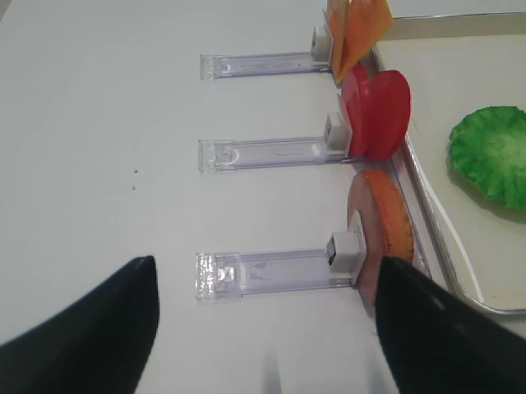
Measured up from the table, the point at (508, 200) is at 1.7 cm.
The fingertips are 20.1 cm off the table.
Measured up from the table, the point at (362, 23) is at 6.5 cm.
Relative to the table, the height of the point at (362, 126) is 5.8 cm.
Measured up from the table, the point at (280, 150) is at 0.0 cm.
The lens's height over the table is 31.5 cm.
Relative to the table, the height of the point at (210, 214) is 0.0 cm.
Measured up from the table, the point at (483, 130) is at 1.9 cm.
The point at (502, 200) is 1.7 cm above the table.
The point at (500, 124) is 1.9 cm above the table.
